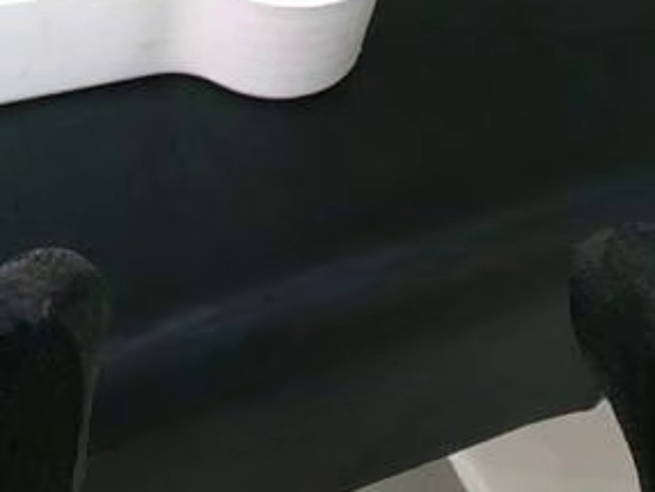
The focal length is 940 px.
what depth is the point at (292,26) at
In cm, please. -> 22.5 cm
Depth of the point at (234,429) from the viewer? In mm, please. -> 229 mm
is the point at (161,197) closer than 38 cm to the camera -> Yes
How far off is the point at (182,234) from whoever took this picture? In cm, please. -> 22.0 cm
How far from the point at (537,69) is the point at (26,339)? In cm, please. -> 22.5 cm
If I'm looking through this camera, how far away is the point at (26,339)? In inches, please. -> 3.1 in
